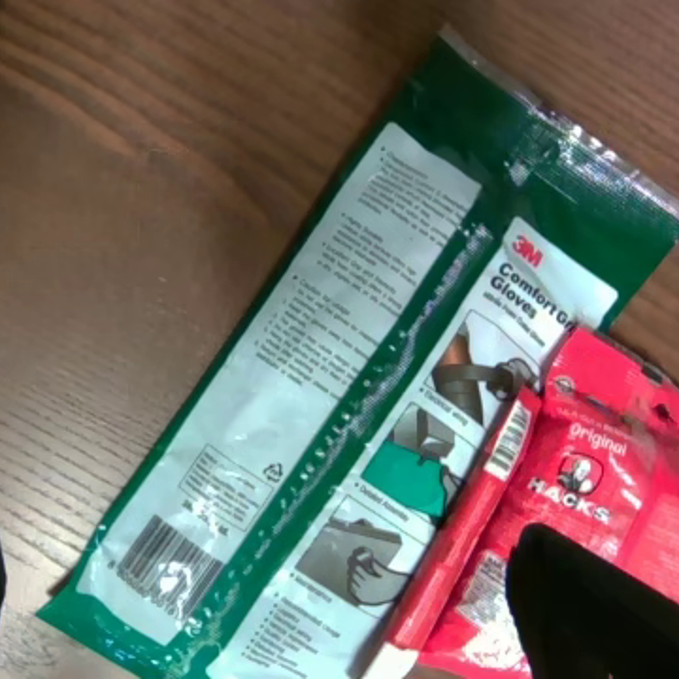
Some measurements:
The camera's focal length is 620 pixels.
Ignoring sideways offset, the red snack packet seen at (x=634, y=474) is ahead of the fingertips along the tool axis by 12.8 cm.
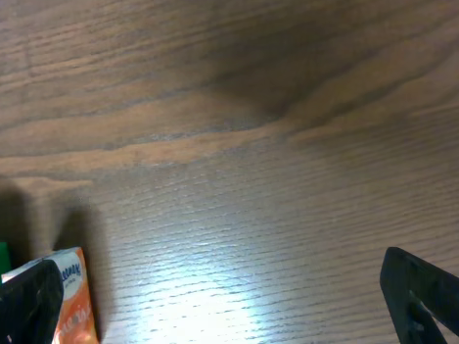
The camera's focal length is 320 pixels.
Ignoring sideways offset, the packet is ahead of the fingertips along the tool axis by 7.5 cm.
